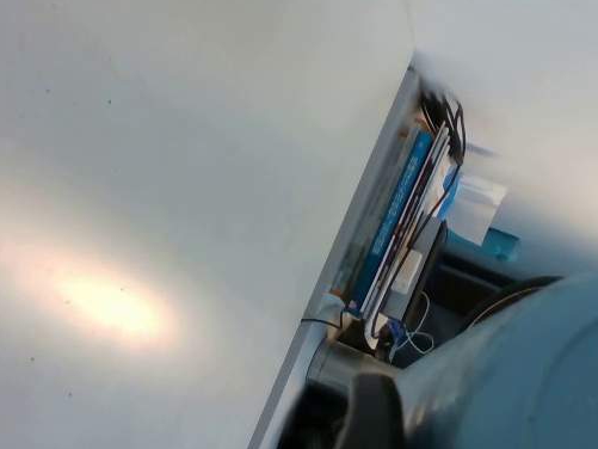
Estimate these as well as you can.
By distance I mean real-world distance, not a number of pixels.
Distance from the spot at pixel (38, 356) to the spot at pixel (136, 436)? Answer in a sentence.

I'd say 131 mm.

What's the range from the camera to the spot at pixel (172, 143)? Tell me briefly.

Looks like 350 mm.

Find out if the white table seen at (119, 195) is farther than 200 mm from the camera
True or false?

true

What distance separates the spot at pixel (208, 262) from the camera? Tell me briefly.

Looks like 429 mm.

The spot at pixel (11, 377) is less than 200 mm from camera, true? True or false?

false

